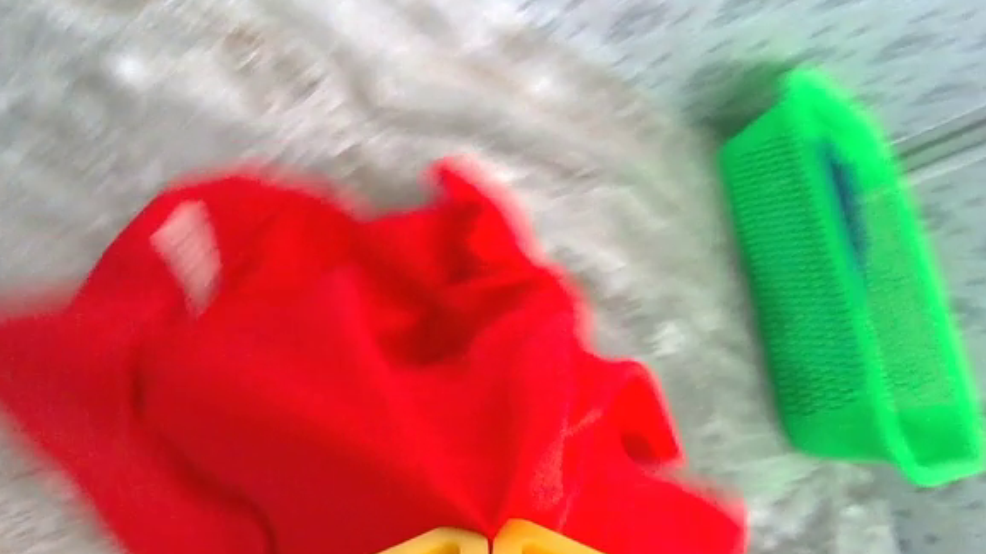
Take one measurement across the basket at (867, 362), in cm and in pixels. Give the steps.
True size ≈ 33.0 cm
Opposite edges: (784, 77), (894, 462)
Apparent size = √((894 - 784)² + (462 - 77)²) = 400 px
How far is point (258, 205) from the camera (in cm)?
29.3
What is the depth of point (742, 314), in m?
0.598
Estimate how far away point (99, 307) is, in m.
0.234
